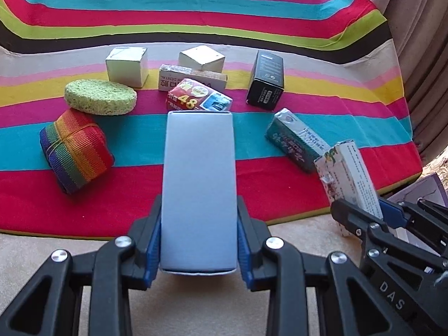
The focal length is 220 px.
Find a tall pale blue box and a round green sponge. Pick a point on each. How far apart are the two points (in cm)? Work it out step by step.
Tall pale blue box: at (199, 186), depth ≈ 10.2 cm
Round green sponge: at (101, 96), depth ≈ 18.2 cm
Offset across the image ≈ 10.9 cm
Depth offset = 18.2 - 10.2 = 8.0 cm
Straight-line distance = √(offset across the image² + depth offset²) = √(10.9² + 8.0²) = 13.5 cm
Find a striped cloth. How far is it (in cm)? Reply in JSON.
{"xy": [161, 29], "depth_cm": 37.0}
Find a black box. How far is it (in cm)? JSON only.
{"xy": [265, 79], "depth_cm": 23.7}
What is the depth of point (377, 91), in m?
0.36
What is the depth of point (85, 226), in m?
0.15
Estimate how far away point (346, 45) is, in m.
0.41
